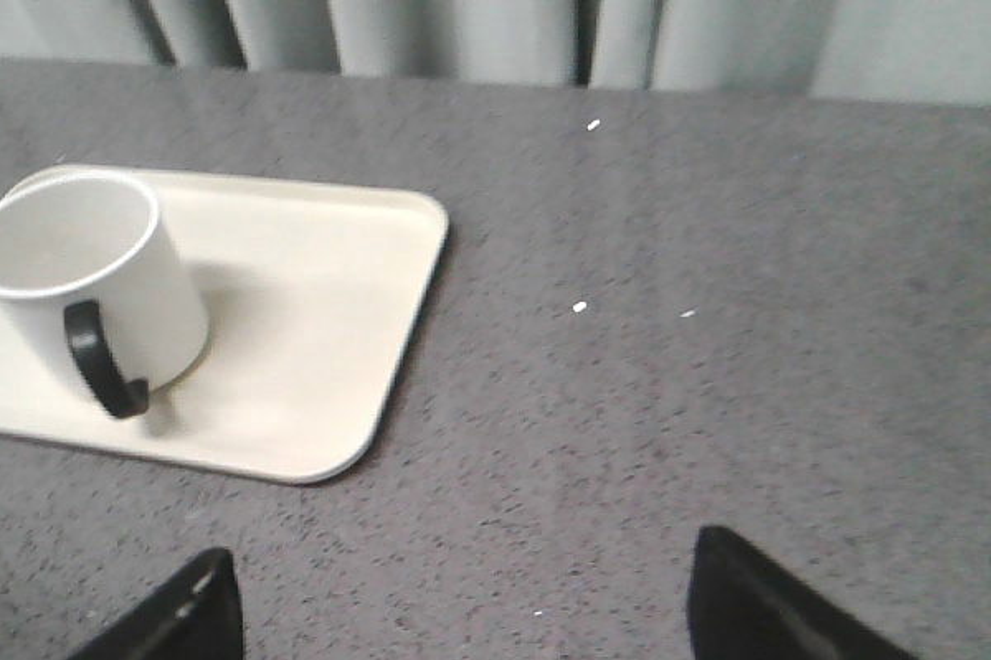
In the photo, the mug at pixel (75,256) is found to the left of the gripper.
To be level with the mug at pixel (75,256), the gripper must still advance 34 cm.
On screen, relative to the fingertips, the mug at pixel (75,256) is higher.
